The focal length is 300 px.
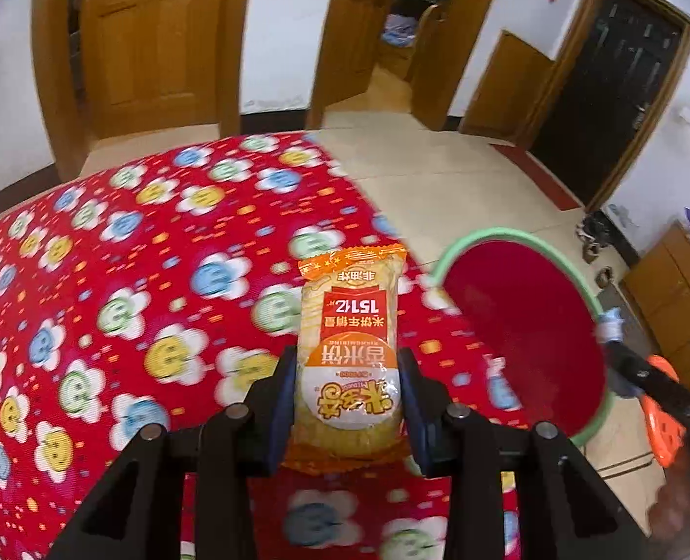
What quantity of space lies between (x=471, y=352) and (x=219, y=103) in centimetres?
148.5

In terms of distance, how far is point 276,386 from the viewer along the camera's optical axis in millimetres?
93

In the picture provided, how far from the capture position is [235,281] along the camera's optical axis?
0.613ft

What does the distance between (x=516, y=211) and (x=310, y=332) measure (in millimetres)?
1640

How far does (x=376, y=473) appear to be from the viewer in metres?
0.132

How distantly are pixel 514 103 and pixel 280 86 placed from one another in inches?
69.97

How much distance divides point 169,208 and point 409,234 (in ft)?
3.203

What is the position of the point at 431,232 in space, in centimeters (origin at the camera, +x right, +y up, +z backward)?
(34.0, 18.5, -113.8)

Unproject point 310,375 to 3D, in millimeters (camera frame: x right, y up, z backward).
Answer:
(-12, -34, -104)

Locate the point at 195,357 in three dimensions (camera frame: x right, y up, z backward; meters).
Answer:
(-0.084, -0.044, -0.151)

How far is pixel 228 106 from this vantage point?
3.792ft

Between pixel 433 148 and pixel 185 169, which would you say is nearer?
pixel 185 169

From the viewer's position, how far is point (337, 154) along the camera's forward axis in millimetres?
1354

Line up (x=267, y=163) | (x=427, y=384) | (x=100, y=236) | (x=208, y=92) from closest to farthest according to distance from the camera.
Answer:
(x=427, y=384) → (x=100, y=236) → (x=267, y=163) → (x=208, y=92)

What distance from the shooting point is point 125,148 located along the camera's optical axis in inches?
44.37

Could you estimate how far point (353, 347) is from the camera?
0.109m

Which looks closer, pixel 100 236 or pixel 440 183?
pixel 100 236

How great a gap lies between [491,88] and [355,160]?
1260 mm

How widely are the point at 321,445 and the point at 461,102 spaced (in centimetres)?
217.0

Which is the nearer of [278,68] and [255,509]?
[255,509]

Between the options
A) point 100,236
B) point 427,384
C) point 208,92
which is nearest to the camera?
point 427,384

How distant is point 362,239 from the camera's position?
0.757ft

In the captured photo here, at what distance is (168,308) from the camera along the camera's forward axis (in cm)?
16.5
